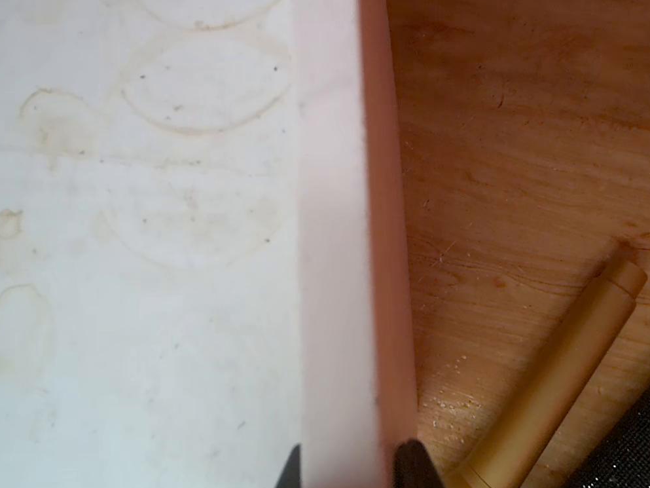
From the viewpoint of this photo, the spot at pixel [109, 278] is 0.12 m away.
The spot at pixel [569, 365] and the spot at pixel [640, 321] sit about 0.07 m from each other.
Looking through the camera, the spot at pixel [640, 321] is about 0.31 m away.
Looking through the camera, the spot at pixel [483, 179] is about 0.34 m away.
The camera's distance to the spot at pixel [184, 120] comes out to 0.13 m.
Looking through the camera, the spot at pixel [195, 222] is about 0.12 m away.
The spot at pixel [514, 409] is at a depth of 0.30 m.
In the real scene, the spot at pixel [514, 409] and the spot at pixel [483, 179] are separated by 0.16 m, point to point.
